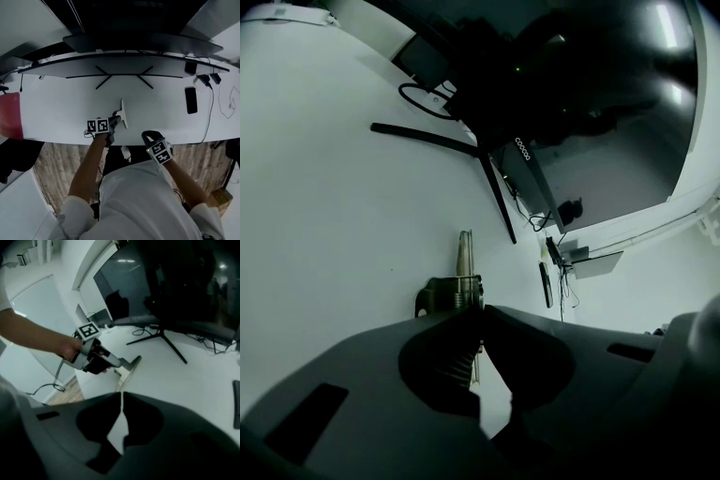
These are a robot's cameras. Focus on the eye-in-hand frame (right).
From this vantage point, how far off is pixel (541, 196)?
47.4 cm.
Camera distance of pixel (565, 239)?
102.0 cm.
camera to pixel (580, 181) distance pls
22.9 cm.
How far apart are pixel (541, 196) and pixel (483, 281) in real space, point to point?
41.3 cm.
Now find how far pixel (580, 181) is from pixel (565, 239).
93.2 cm.
What's the camera depth reading for pixel (470, 148)?
24.2 cm.
Please verify whether the lens is less than 40 cm from pixel (483, 281).
Yes.
Estimate the distance between the camera and pixel (507, 287).
24.4 cm.
